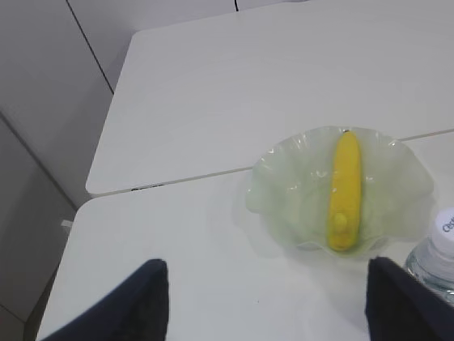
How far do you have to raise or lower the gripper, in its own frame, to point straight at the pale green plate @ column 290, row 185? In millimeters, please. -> Move the gripper 124 mm down.
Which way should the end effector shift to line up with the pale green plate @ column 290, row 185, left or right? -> Going by the photo, right.
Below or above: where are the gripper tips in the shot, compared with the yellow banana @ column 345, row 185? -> The gripper tips appear below the yellow banana @ column 345, row 185 in the shot.
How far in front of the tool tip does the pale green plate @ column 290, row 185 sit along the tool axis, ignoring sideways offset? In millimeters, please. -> Approx. 406 mm.
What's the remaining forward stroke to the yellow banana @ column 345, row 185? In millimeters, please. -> Estimated 356 mm.
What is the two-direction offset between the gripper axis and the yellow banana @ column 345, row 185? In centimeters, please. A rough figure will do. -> It's 10 cm to the right and 10 cm down.
